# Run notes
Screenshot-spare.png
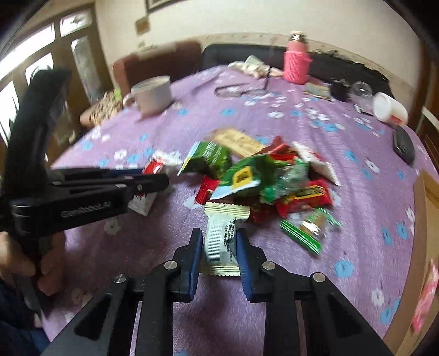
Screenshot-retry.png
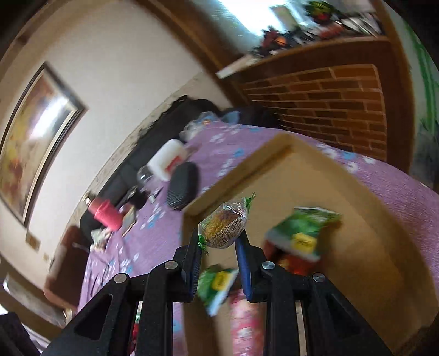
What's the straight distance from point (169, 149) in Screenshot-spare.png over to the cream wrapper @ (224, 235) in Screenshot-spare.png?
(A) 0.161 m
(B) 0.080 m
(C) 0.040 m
(A)
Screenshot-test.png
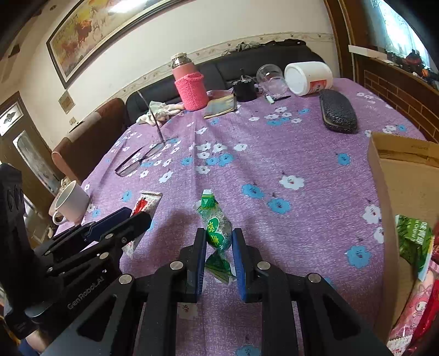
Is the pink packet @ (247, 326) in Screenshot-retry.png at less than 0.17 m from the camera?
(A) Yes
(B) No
(A)
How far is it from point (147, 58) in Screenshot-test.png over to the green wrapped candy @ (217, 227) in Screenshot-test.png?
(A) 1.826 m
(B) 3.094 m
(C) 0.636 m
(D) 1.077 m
(A)
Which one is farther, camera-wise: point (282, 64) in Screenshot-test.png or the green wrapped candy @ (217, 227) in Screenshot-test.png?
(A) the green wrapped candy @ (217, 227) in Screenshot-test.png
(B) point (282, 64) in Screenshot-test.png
(B)
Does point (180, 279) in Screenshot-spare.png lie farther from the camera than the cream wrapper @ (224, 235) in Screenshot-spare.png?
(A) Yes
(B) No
(B)
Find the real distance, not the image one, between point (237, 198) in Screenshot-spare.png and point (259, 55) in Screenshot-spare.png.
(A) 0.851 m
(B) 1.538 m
(B)
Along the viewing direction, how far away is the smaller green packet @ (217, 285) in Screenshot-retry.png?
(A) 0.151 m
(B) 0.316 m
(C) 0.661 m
(A)
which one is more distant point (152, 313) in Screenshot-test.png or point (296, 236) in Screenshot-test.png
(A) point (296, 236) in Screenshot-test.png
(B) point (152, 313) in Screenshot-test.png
(A)
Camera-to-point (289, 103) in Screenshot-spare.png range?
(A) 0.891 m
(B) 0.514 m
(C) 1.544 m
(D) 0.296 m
(D)
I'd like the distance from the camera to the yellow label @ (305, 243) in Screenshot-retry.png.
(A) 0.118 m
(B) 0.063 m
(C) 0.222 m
(A)
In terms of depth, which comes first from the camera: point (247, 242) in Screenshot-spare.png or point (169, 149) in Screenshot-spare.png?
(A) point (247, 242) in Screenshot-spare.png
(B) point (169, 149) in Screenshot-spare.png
(A)
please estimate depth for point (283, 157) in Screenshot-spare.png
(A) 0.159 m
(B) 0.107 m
(A)
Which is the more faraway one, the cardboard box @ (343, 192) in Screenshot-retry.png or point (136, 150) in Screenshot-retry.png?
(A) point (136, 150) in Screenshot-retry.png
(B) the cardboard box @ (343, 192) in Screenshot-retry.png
(A)
